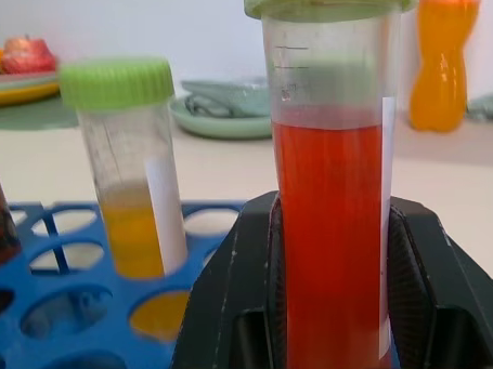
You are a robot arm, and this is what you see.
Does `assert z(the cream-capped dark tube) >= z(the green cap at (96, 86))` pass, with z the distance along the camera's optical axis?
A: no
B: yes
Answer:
A: no
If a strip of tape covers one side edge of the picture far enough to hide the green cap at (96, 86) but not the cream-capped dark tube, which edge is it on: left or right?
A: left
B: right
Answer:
A: left
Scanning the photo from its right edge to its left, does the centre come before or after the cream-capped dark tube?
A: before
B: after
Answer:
B: after
